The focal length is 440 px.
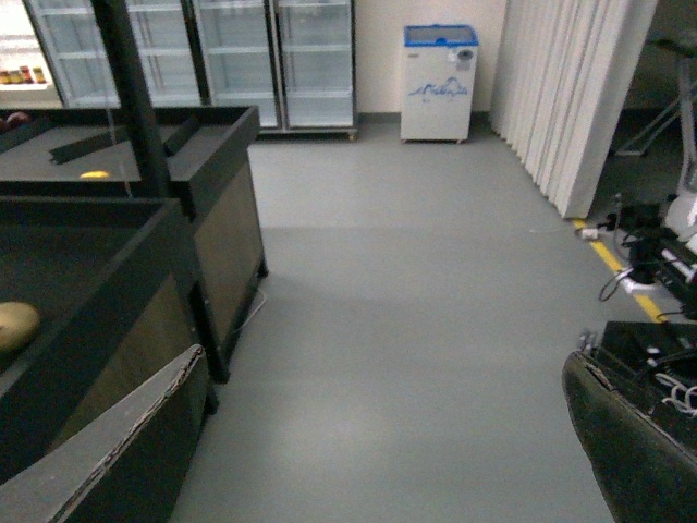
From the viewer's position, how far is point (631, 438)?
78 millimetres

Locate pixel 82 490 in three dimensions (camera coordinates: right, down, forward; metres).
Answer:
(-0.038, 0.032, 0.061)

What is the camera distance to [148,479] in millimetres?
77

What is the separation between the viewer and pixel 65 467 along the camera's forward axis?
64 mm

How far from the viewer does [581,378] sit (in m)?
0.093

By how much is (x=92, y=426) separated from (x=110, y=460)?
1.0 centimetres

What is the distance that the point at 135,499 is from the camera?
0.240 ft

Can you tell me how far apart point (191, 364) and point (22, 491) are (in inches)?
1.36

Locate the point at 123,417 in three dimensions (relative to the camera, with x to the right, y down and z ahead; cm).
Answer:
(-3.9, 2.6, 7.4)

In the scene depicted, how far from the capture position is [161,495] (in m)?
0.081

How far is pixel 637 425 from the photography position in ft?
0.251

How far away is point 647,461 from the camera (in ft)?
0.246

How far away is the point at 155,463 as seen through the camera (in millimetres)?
78

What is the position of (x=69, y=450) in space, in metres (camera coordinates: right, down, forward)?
(-0.044, 0.029, 0.067)
